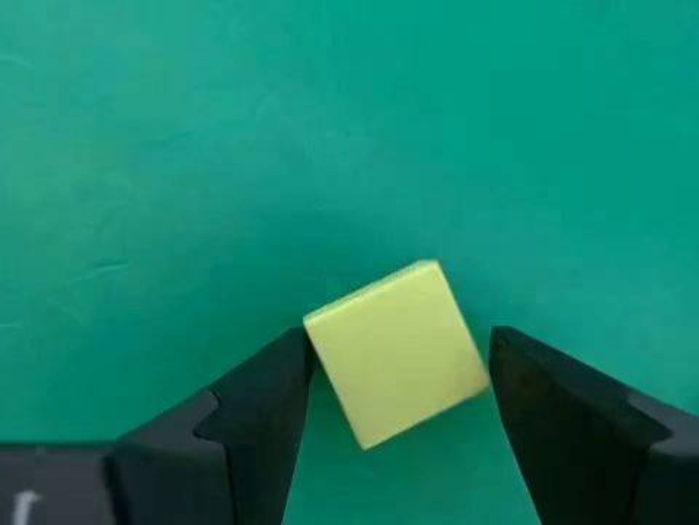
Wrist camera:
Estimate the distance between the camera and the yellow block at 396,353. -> 9.5 centimetres.
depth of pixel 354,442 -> 10.7 centimetres.
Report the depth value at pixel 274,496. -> 7.8 centimetres.
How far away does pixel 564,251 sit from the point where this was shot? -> 11.1 centimetres.
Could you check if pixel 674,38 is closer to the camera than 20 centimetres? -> Yep.
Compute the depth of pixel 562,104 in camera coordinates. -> 11.1 centimetres.
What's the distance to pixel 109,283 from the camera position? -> 9.9 centimetres.
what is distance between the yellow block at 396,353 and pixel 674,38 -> 10.4 centimetres.
